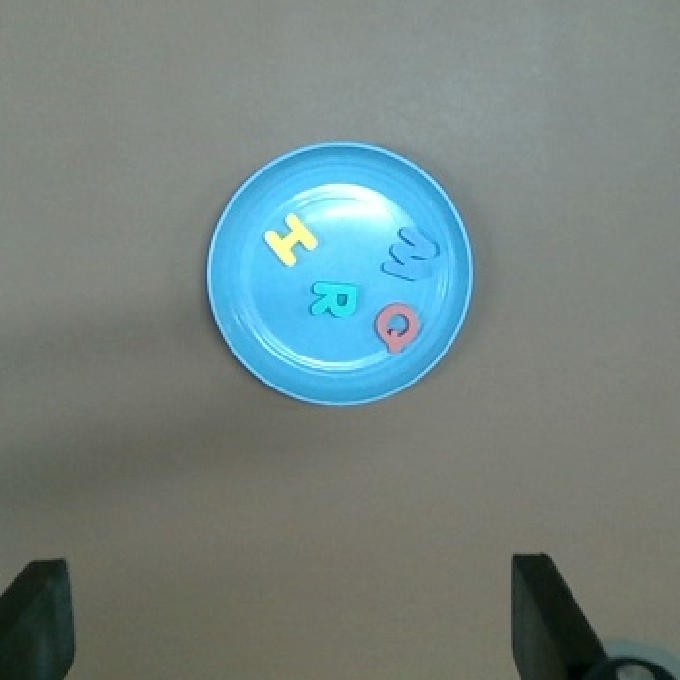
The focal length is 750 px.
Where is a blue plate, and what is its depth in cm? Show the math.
Position in the image: (341, 256)
Edges: (208, 274), (471, 274)
Apparent size = 471 - 208 = 263 px
Real size ~ 19.8 cm
Distance from the camera = focal length * real size / apparent size = 750 * 19.8 / 263 = 56.5 cm
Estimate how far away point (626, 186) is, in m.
0.59
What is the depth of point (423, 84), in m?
0.57
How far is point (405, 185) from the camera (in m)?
0.57
